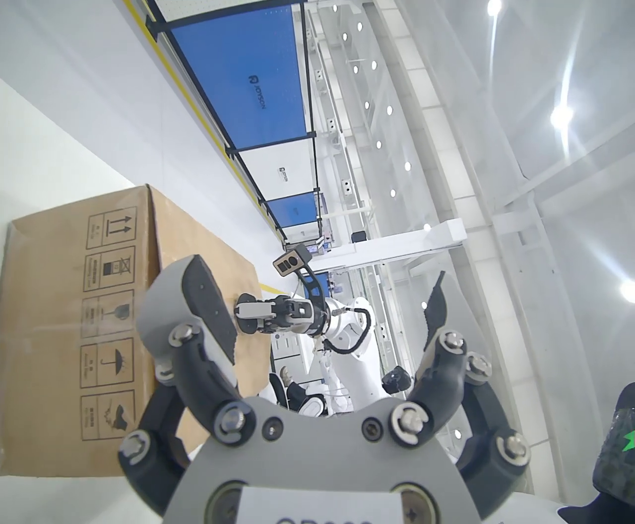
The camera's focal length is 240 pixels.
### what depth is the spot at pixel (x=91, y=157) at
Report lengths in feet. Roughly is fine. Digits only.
1

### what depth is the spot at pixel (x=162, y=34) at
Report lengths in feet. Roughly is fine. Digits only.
6

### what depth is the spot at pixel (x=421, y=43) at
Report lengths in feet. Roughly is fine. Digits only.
19

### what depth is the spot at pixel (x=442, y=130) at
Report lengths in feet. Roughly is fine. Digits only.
19

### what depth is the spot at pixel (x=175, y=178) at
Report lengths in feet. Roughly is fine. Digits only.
6

